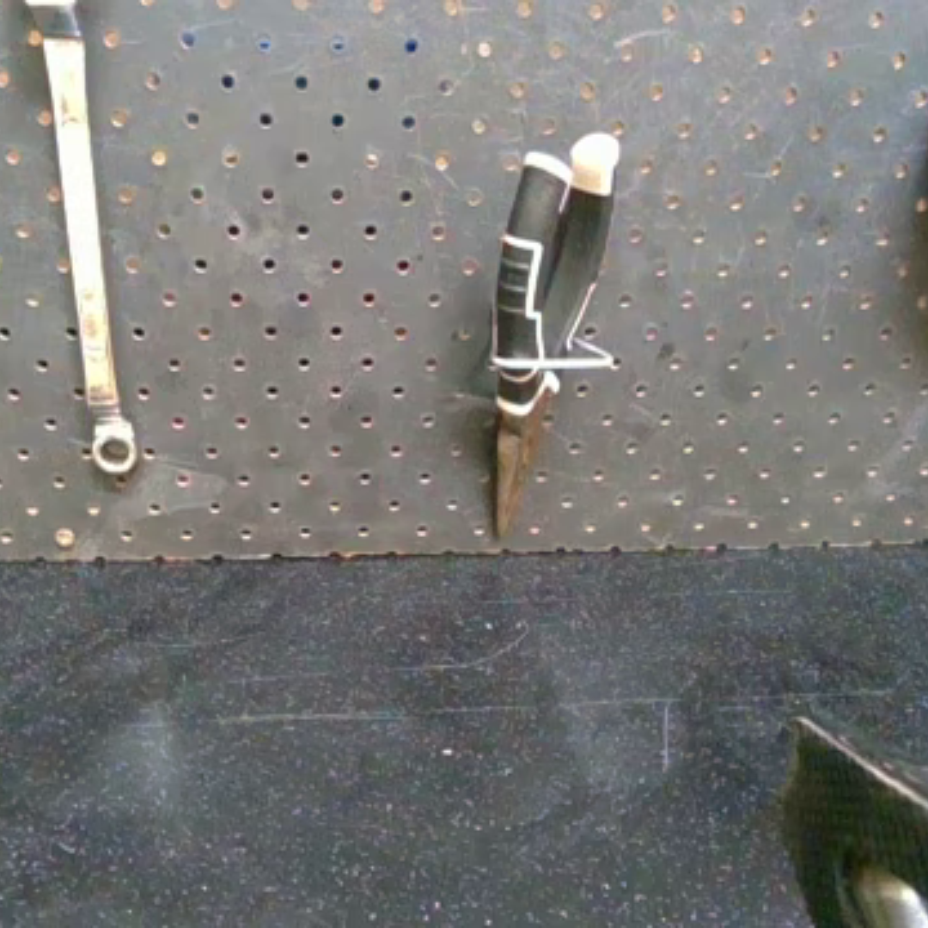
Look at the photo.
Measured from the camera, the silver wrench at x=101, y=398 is 339 millimeters away.
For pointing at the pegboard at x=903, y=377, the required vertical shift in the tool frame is down.
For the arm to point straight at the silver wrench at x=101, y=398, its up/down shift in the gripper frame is 53 millimeters down.
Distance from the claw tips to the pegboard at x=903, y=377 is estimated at 365 millimeters.
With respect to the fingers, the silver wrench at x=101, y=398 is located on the left.
